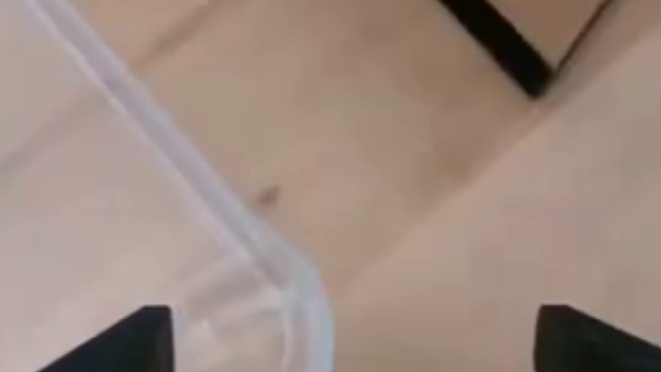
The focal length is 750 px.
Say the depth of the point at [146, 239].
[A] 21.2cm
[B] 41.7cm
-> [A] 21.2cm
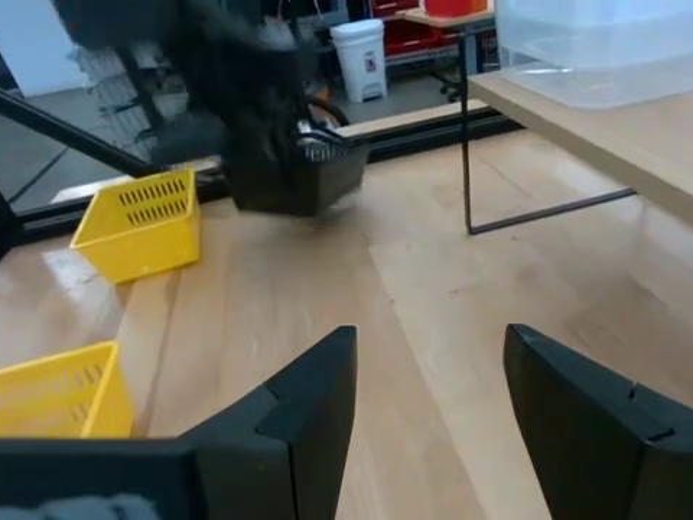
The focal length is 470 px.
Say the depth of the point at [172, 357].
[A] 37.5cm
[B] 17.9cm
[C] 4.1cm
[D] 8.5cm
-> [A] 37.5cm
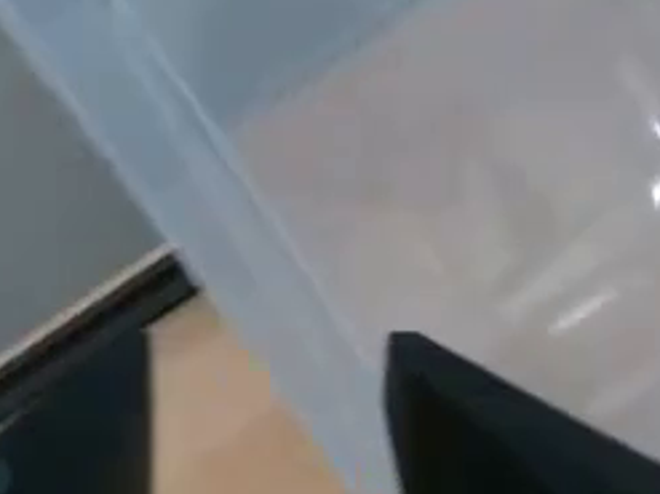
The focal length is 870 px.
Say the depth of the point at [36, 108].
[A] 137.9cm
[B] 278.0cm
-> [A] 137.9cm
